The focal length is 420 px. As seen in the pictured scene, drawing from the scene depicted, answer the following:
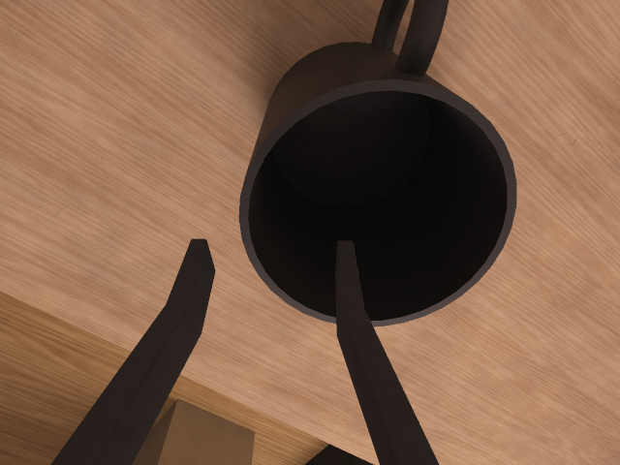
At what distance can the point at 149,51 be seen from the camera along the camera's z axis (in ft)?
0.68

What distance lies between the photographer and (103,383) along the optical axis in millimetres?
1193

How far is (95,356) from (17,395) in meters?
0.30

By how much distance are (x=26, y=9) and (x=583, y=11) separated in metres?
0.26

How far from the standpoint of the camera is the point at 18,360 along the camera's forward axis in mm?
1146

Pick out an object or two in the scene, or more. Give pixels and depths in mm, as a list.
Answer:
- mug [376, 177]: 236 mm

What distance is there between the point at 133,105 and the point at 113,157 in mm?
32

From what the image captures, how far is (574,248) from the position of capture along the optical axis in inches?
10.43

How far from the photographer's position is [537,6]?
0.651 ft

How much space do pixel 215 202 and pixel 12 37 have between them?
0.406ft

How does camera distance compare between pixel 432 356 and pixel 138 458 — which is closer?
pixel 432 356

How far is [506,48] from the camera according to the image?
207 millimetres

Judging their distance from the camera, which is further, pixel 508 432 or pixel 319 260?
pixel 508 432

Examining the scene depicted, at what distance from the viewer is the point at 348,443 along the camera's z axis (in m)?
0.36

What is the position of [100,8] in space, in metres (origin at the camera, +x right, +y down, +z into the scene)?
(-0.097, -0.104, 0.197)

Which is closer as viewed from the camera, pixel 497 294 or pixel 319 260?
pixel 319 260

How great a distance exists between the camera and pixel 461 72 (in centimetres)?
21.2

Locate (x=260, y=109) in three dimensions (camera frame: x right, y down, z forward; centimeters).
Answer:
(-2.6, -6.4, 22.0)
